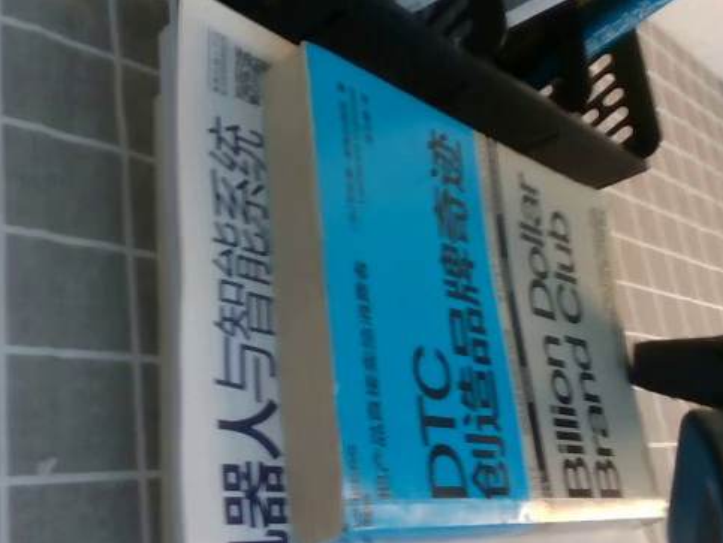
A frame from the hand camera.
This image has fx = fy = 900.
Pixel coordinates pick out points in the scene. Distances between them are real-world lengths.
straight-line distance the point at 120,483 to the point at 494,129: 25.5 centimetres
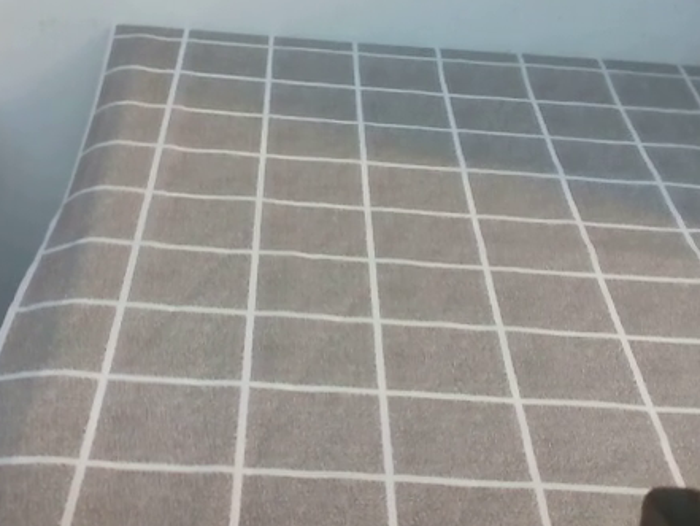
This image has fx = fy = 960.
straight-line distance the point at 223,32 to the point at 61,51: 9.5 centimetres
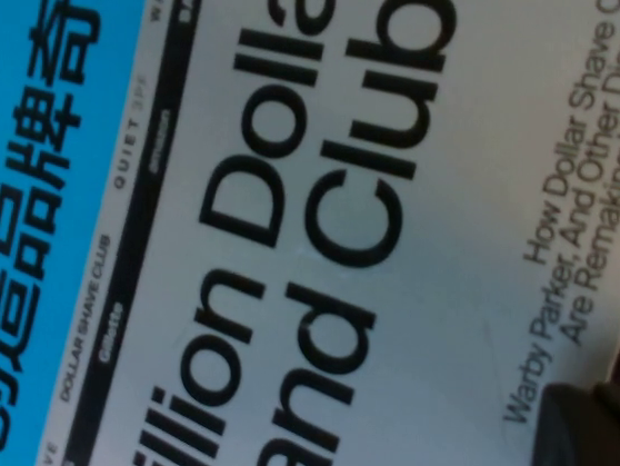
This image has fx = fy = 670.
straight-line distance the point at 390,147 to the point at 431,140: 1.0 centimetres
